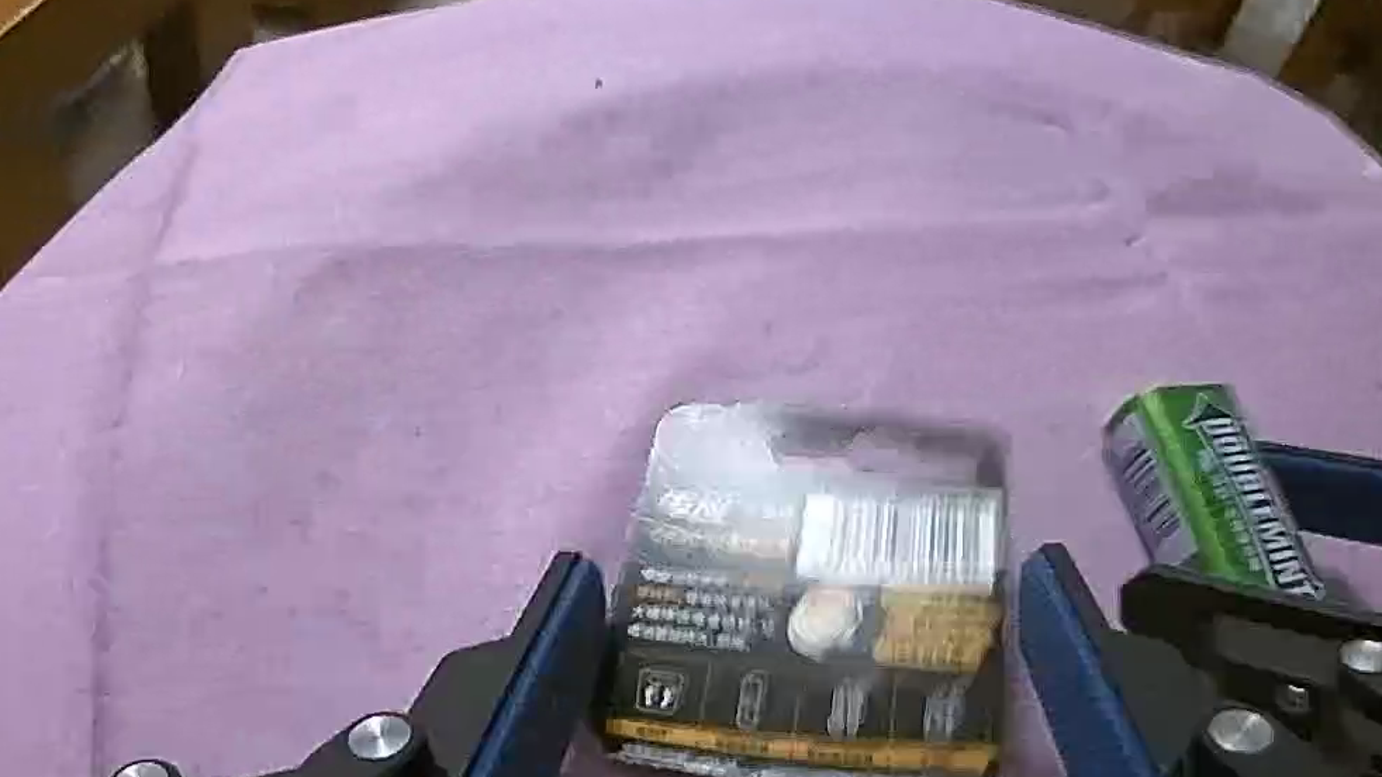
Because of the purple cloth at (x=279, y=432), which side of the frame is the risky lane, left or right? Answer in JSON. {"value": "left"}
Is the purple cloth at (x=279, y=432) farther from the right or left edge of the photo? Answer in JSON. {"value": "right"}
